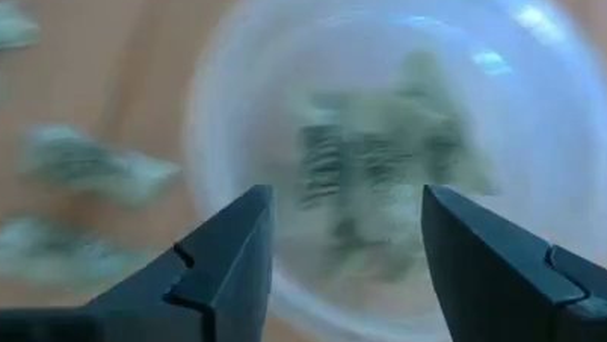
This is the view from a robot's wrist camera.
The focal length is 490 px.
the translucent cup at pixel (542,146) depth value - 155 millimetres
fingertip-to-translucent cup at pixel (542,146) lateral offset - Right by 62 millimetres
